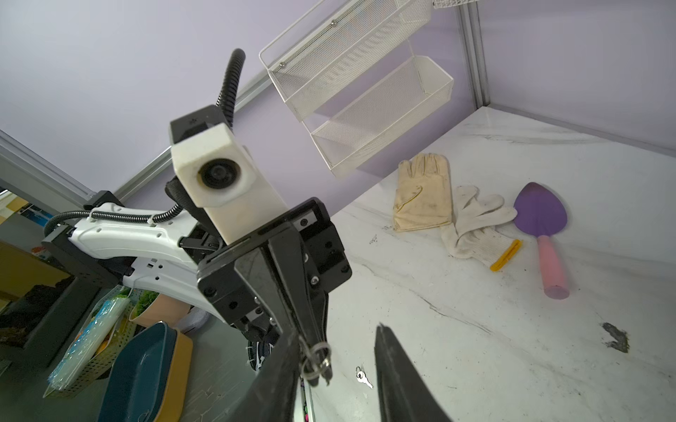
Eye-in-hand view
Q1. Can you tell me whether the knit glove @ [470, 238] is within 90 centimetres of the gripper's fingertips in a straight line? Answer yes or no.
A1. yes

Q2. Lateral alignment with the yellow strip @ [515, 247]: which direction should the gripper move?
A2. right

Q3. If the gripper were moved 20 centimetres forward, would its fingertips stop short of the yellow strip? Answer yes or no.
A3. yes

